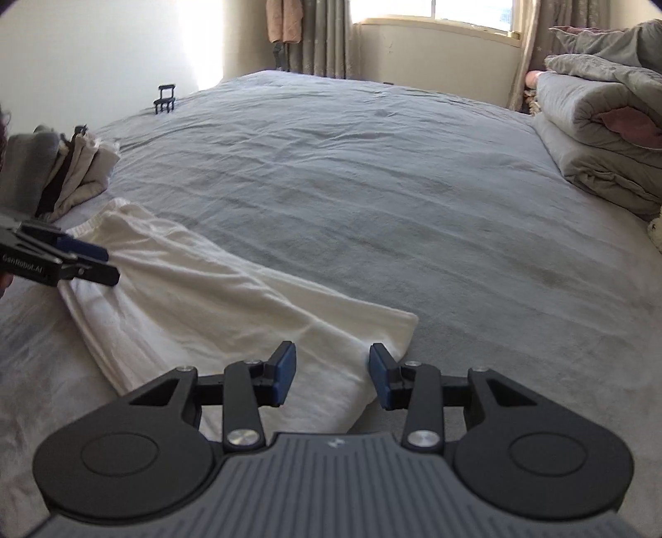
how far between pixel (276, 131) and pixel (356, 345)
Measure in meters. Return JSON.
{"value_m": 0.542}

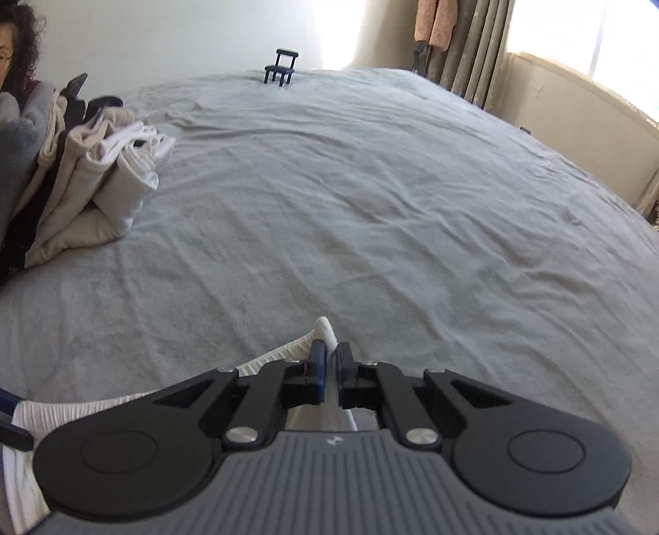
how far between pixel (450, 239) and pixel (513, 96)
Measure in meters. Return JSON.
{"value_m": 2.190}

